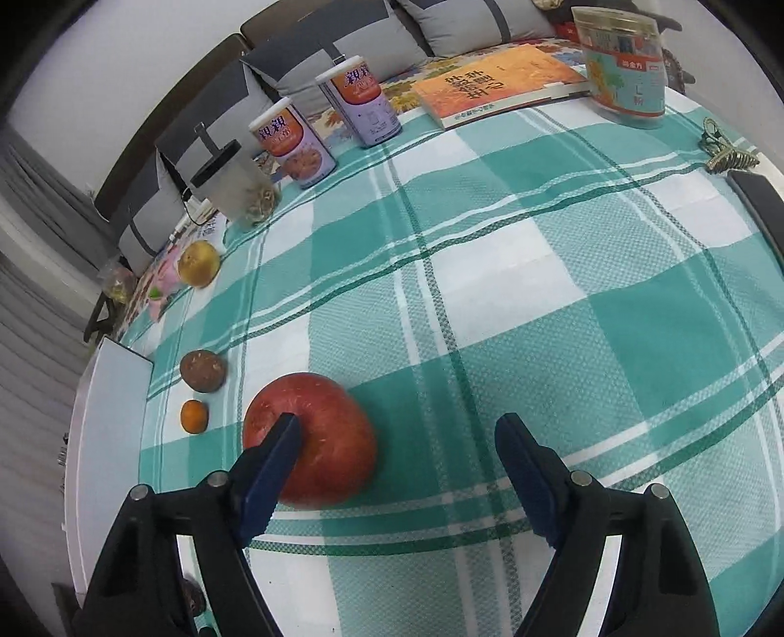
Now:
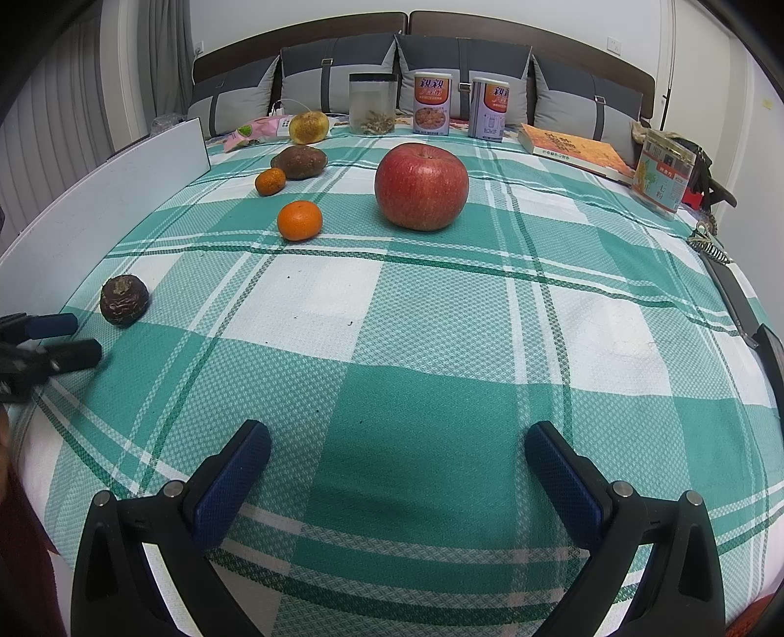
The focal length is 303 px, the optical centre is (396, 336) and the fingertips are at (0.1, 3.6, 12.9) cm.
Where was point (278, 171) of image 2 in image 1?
[191, 405]
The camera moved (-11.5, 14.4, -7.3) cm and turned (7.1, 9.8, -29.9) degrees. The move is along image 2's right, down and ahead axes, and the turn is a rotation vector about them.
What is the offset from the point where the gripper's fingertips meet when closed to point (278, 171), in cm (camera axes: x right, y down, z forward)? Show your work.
Match in image 1: (191, 405)
Lens distortion: too large to triangulate
Depth ≈ 25.3 cm
Right of the camera ≈ -11.9 cm
Down from the camera ≈ -16.6 cm
From the fingertips = (right, down, depth) - fingertips = (-11.9, -16.6, 25.3) - (0.1, 3.6, 12.9) = (-12.0, -20.2, 12.4) cm
Between the fingers? no
